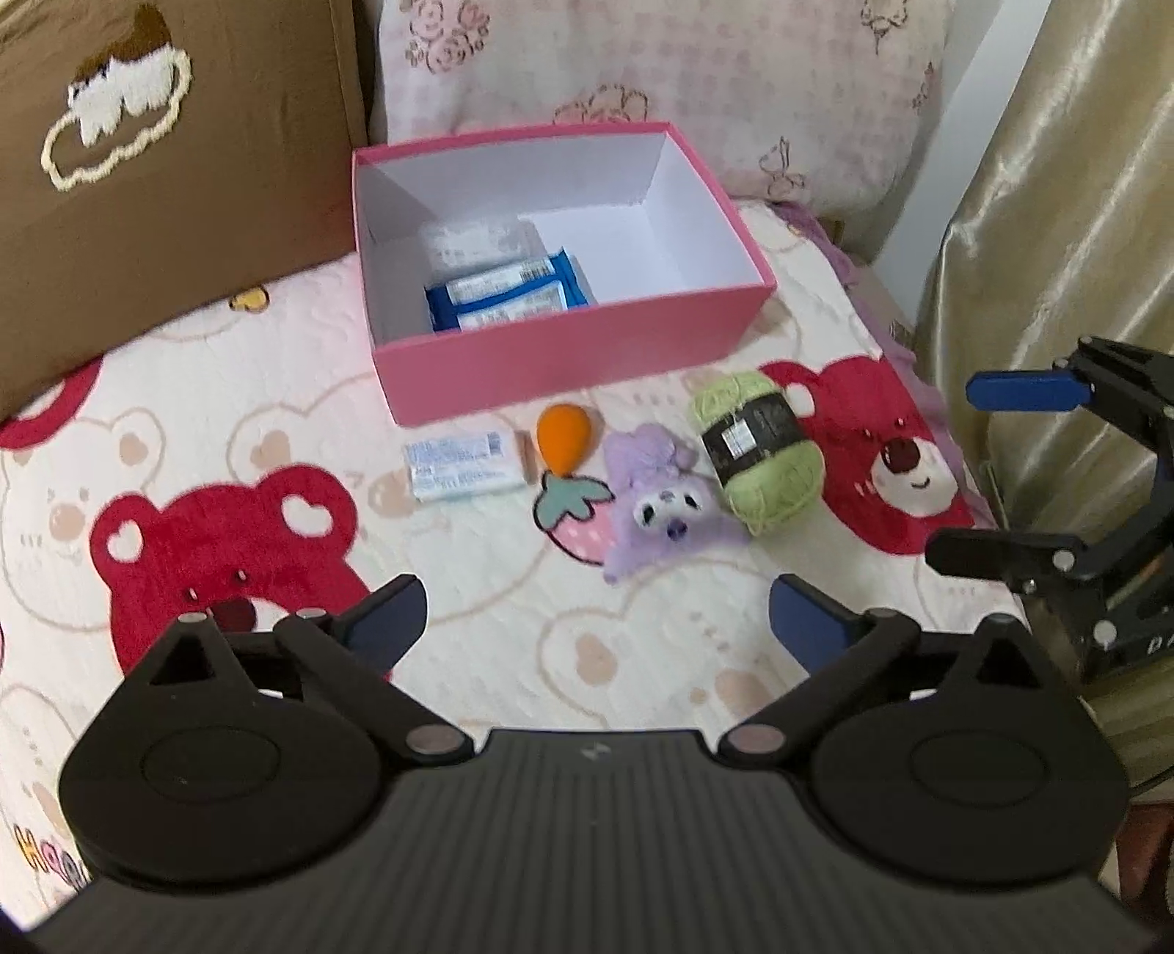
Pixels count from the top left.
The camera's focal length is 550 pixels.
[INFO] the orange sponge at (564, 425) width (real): 3.9 cm
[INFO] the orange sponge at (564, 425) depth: 38.3 cm
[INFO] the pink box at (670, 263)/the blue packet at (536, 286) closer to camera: The blue packet
